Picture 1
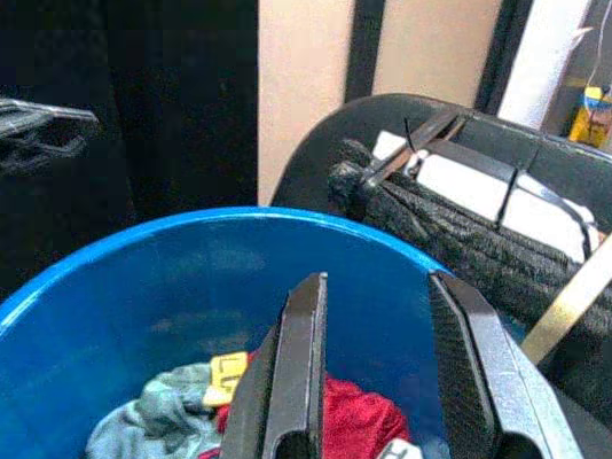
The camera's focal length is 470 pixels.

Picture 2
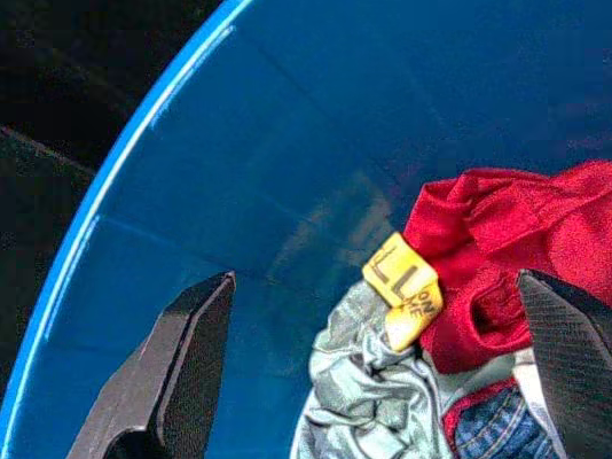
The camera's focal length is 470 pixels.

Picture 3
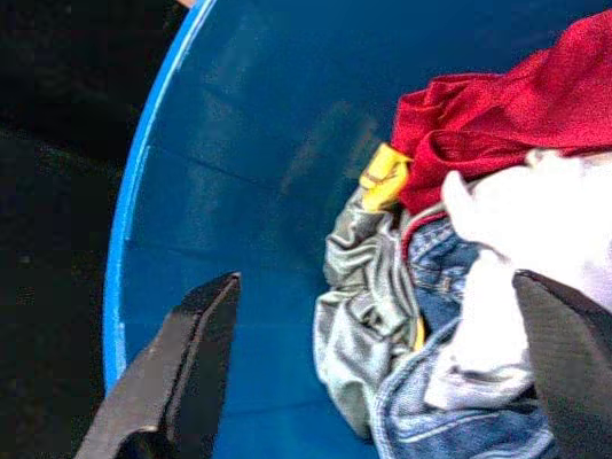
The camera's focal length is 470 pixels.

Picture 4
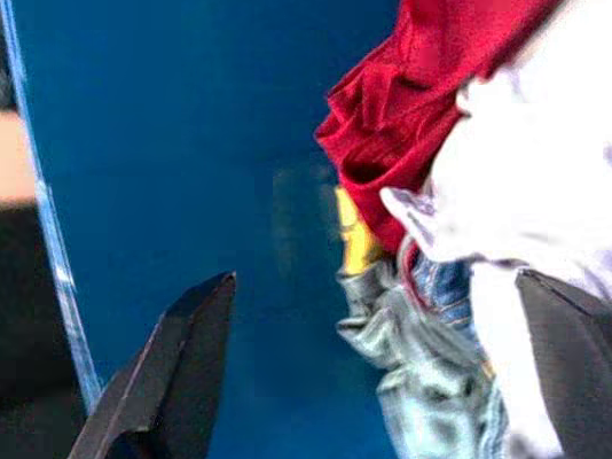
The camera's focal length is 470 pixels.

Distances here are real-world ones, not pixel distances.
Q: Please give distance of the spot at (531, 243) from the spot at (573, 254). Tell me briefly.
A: I'd say 1.3 cm.
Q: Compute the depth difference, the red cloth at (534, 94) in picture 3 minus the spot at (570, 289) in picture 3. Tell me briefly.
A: Depth difference is 12.0 cm.
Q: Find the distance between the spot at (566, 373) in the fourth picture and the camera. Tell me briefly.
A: It's about 8.8 cm away.
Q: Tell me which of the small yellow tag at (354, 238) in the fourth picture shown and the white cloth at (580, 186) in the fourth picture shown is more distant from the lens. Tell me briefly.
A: The small yellow tag.
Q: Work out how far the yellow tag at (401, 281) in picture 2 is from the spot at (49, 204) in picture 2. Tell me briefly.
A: It comes to 19.3 cm.
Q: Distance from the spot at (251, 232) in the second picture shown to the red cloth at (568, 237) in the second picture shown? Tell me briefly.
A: About 13.8 cm apart.
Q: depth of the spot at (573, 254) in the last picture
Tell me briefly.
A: Looks like 10.4 cm.
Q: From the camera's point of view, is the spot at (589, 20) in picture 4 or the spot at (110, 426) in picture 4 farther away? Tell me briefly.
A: Probably the spot at (589, 20) in picture 4.
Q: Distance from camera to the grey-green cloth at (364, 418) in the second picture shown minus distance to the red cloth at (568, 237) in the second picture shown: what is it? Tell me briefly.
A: Roughly 4.6 cm farther from the camera.
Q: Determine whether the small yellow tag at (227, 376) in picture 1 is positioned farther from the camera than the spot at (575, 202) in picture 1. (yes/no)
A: yes
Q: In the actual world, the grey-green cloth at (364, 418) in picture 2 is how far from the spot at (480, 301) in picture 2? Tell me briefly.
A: They're about 8.3 cm apart.
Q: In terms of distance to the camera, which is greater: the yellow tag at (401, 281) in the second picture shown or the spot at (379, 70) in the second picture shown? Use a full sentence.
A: My answer is the yellow tag at (401, 281) in the second picture shown.
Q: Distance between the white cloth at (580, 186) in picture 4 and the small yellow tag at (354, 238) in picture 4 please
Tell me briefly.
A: I get 15.4 cm.
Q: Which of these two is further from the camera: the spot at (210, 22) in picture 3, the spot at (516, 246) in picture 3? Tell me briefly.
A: The spot at (210, 22) in picture 3 sits farther back.
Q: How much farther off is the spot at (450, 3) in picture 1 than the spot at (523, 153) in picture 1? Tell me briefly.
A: Roughly 45.9 cm.
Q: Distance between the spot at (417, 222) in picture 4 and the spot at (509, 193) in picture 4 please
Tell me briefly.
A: About 4.0 cm, straight-line.
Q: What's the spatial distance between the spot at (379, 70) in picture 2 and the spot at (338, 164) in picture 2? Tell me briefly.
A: Just about 5.2 cm.
